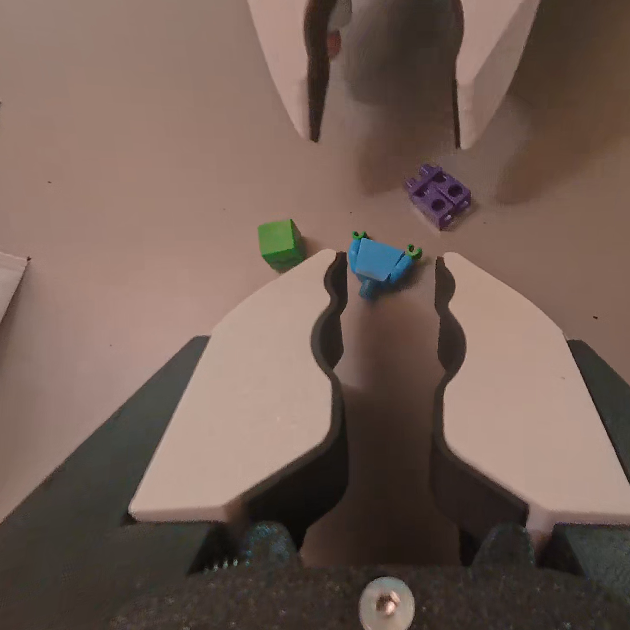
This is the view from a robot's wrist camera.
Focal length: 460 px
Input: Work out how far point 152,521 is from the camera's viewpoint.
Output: Depth: 0.07 m.
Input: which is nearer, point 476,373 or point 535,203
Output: It's point 476,373.
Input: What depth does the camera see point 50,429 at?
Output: It's roughly 0.17 m from the lens.
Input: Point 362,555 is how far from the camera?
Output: The depth is 0.14 m.
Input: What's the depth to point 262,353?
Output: About 0.09 m.
